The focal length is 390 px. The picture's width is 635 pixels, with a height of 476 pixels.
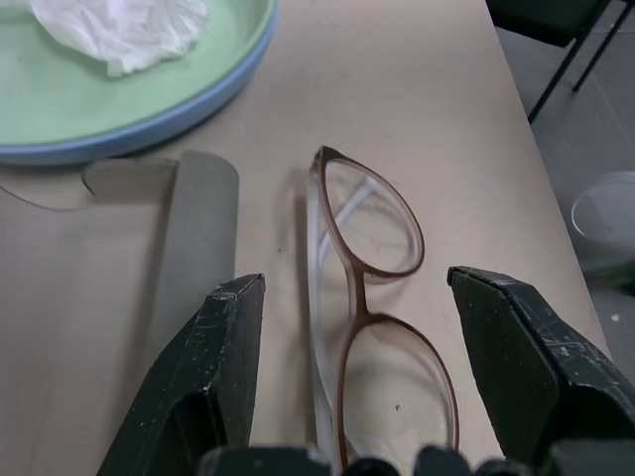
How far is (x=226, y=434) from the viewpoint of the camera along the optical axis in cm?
6.6

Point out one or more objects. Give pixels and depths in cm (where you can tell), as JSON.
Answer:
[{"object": "blue plate", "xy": [149, 127], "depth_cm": 15.5}, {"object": "dark-framed glasses", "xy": [367, 297]}]

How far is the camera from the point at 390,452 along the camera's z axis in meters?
0.113

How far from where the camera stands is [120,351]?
0.122m

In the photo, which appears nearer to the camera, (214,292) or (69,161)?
(214,292)

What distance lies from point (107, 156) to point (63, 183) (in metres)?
0.020

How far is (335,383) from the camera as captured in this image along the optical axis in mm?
120

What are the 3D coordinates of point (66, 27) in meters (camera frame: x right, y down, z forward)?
(-0.114, -0.097, 0.174)

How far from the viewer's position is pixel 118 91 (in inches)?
6.90

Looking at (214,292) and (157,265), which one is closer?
(214,292)

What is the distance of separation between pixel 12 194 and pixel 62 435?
95 mm

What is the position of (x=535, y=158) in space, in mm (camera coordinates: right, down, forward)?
(96, -36, 171)

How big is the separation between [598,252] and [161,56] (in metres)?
0.338

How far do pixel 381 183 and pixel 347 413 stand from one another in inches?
3.49

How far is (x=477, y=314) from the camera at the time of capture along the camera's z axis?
0.095 m

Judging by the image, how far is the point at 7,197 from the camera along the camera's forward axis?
5.85 inches

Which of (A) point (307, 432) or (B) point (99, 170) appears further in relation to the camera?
(B) point (99, 170)

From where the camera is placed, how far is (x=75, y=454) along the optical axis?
0.352ft
